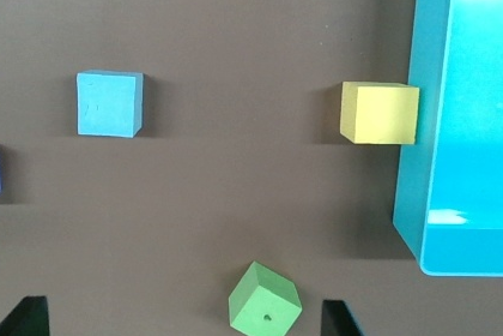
Query: Should the end effector go left or right so it's aligned with the resting block near (x=266, y=306)?
Result: right
Query: Please report the up or down distance, in the wrist camera image, between the gripper's pointing line and the blue block near (x=109, y=94).
Result: up 7.1 cm
Query: In which lateral direction, left or right, does the blue block near (x=109, y=94) sit relative to the gripper?
Result: left
Query: If the end effector travels 50 cm straight along where it's pointed, does it stop short of the resting block near (x=266, y=306)?
Result: no
Query: Is the blue block near (x=109, y=94) still farther away than 20 cm along the line the tool tip is pointing?
Result: yes
